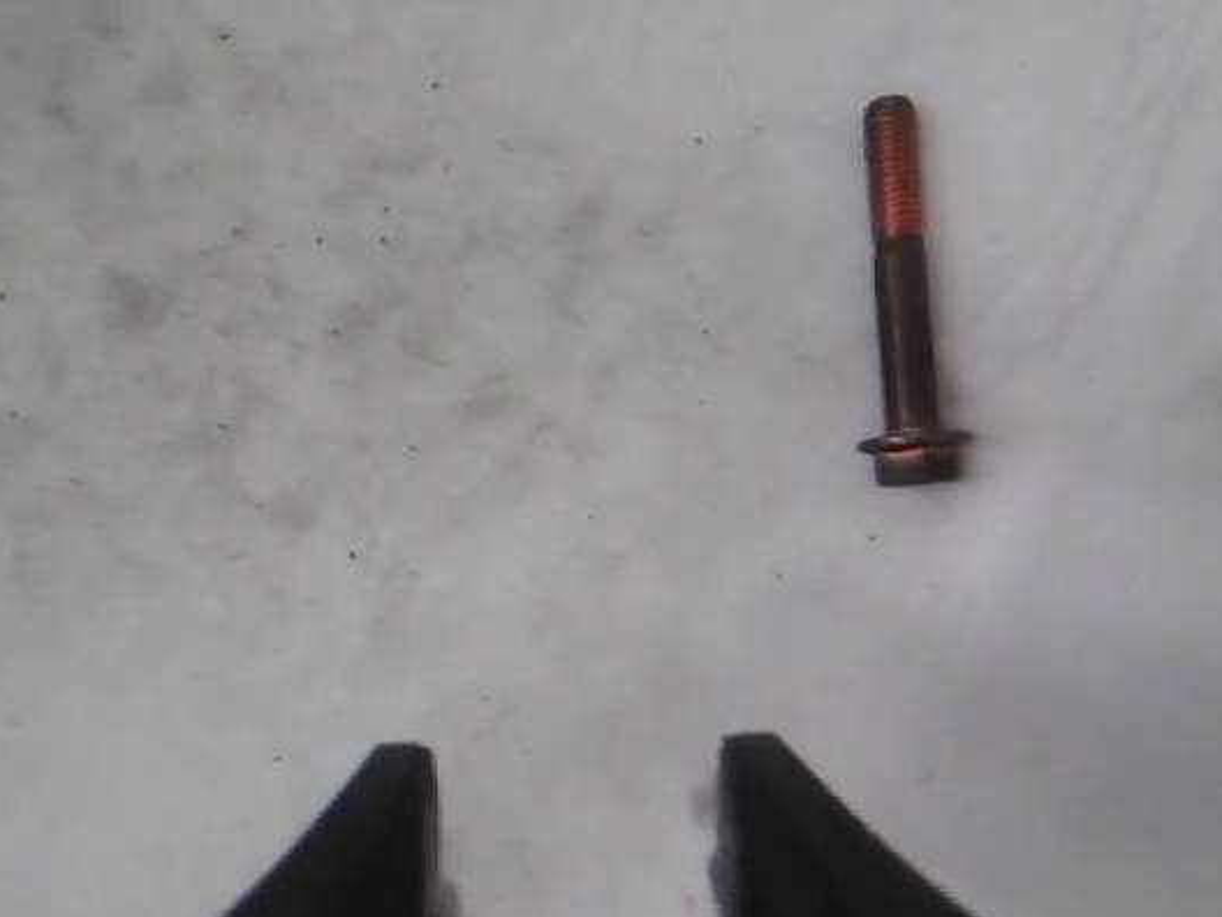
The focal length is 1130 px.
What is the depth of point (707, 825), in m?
0.239
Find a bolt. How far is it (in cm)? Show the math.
Location: (917, 452)
Endpoints: (913, 485), (918, 122)
Size in the image = sqrt((918 - 913)^2 + (485 - 122)^2) = 363 px
Physical size: about 7.0 cm
Depth = focal length * physical size / size in the image = 1130 * 7.0 / 363 = 21.8 cm
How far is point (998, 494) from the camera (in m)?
0.220
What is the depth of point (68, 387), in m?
0.275
